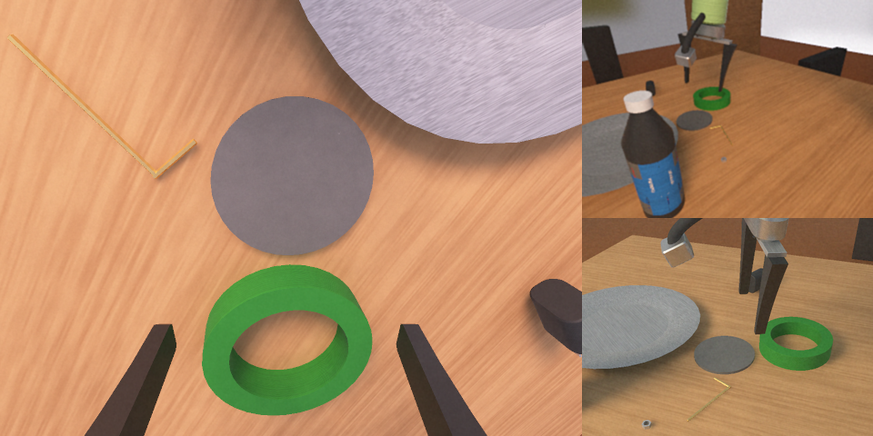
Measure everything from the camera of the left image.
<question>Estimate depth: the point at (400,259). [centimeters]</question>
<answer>Around 21.0 cm.</answer>
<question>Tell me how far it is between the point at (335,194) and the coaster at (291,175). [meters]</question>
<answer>About 0.028 m.</answer>
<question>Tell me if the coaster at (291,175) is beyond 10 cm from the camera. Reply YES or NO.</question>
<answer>YES</answer>
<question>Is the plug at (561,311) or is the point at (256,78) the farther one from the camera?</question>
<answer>The plug at (561,311) is the farther one.</answer>
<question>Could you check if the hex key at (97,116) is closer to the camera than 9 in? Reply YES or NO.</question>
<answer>YES</answer>
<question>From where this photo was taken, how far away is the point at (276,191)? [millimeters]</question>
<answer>172 mm or so.</answer>
